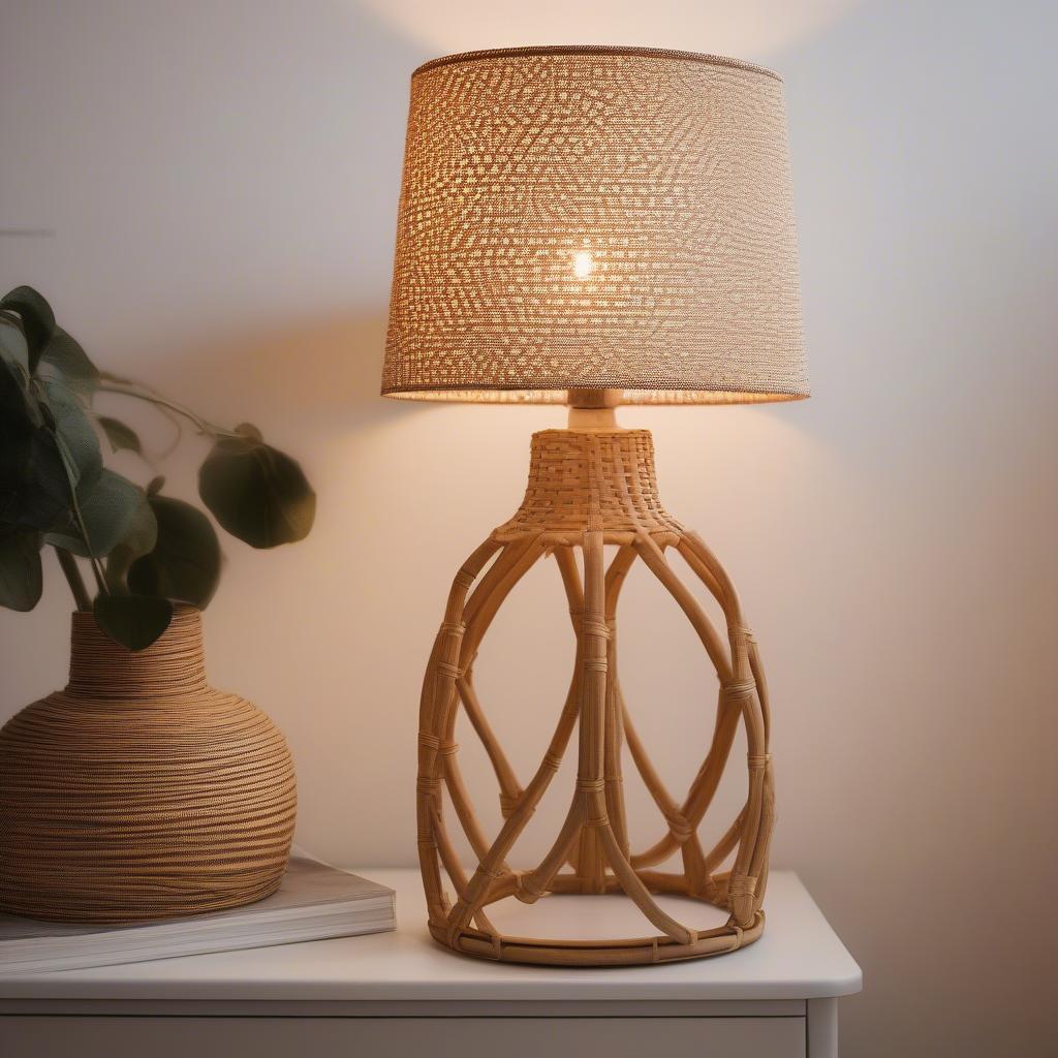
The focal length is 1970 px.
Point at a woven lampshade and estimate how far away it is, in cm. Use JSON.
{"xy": [595, 230], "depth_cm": 122.1}
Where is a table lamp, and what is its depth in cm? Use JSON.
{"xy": [591, 319], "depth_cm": 121.7}
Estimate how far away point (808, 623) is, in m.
1.581
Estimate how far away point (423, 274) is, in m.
1.271
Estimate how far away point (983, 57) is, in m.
1.557
